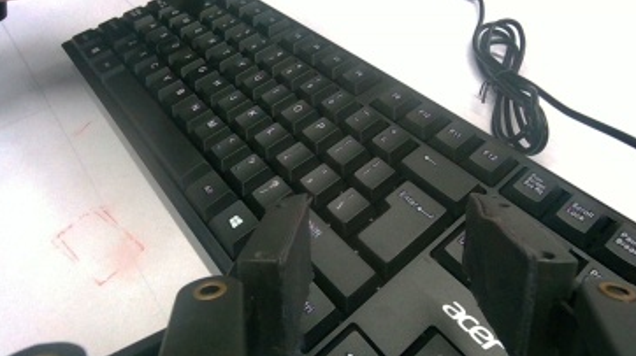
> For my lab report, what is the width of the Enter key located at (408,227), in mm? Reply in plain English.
To fit around the Enter key located at (408,227), the fingers should spread 20 mm.
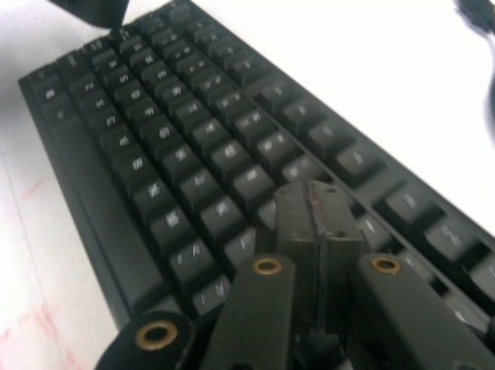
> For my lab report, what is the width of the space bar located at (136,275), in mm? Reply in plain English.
To fit around the space bar located at (136,275), the fingers should spread 15 mm.
